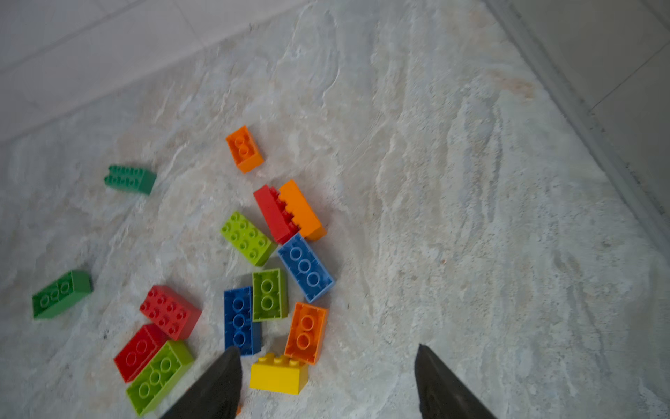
[INFO] fingertip-to-studs-up lime brick at pixel column 240, row 233 distance: 21.1 cm.
[INFO] closest to claw, the blue brick at pixel column 315, row 281 or the orange brick at pixel column 240, row 141: The blue brick.
